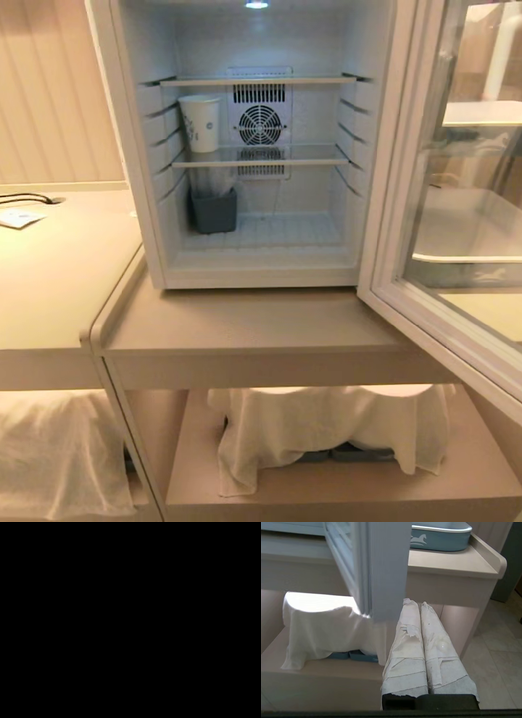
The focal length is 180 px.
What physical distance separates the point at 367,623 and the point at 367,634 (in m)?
0.055

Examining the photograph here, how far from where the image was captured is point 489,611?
1.734 m

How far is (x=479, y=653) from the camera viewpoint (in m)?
1.353

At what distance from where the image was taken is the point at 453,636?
0.671 metres

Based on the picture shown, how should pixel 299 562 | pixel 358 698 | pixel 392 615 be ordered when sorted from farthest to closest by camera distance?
pixel 358 698 > pixel 299 562 > pixel 392 615

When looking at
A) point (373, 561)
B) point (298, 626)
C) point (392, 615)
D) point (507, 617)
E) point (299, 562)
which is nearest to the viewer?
point (373, 561)

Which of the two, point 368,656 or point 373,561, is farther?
point 368,656

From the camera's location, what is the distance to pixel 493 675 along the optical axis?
47.88 inches

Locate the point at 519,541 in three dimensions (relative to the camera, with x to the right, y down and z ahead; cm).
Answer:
(122.0, -74.8, 157.6)

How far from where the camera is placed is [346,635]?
0.706 metres

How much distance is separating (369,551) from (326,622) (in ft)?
1.924

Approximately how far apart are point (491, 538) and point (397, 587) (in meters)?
1.065

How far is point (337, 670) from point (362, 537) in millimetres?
704

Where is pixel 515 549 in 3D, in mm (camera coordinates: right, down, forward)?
(1223, -689, 1624)

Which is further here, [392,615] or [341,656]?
[341,656]

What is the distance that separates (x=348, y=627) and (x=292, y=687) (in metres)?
0.412

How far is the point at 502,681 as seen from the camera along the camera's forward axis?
3.866 feet

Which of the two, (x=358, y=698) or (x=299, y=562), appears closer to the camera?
(x=299, y=562)

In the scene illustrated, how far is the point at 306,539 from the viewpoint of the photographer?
498 millimetres

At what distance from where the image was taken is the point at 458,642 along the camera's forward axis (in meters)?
0.618

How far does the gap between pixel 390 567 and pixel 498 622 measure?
1806 mm

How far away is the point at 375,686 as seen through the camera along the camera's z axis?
2.493 ft

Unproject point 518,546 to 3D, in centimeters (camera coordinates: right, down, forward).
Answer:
(123.0, -71.4, 160.0)
